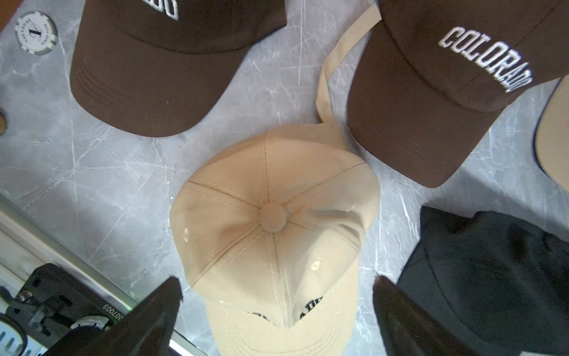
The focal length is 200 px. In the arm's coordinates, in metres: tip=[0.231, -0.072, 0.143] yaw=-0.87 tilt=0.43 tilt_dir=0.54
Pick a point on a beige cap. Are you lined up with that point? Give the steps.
Beige cap: pixel (273, 213)
Where the gripper would land: (275, 266)
Error right in the image ≈ -0.001 m
Error up in the image ≈ 0.028 m
Image right, in the arm's axes = (cos(yaw), sin(yaw)) = (cos(-0.87), sin(-0.87)) = (0.645, -0.764)
Image up, in the arm's axes = (-sin(yaw), cos(yaw)) = (0.764, 0.645)
Move = error right × image right + error up × image up = -0.001 × (0.645, -0.764) + 0.028 × (0.764, 0.645) = (0.021, 0.019) m
Goal = tip + move = (0.231, -0.072) + (0.021, 0.019) = (0.252, -0.053) m
Distance to move = √(0.021² + 0.019²) = 0.028 m
Lined up (within 0.02 m)? 0.028 ≥ 0.02, so no
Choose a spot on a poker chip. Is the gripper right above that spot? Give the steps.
Poker chip: pixel (44, 32)
Where the gripper would land: (275, 266)
Error right in the image ≈ -0.234 m
Error up in the image ≈ 0.185 m
Image right, in the arm's axes = (cos(yaw), sin(yaw)) = (cos(-0.87), sin(-0.87)) = (0.645, -0.764)
Image up, in the arm's axes = (-sin(yaw), cos(yaw)) = (0.764, 0.645)
Move = error right × image right + error up × image up = -0.234 × (0.645, -0.764) + 0.185 × (0.764, 0.645) = (-0.010, 0.298) m
Goal = tip + move = (0.231, -0.072) + (-0.010, 0.298) = (0.221, 0.226) m
Distance to move = √((-0.010)² + 0.298²) = 0.298 m
Lined up (within 0.02 m)? 0.298 ≥ 0.02, so no
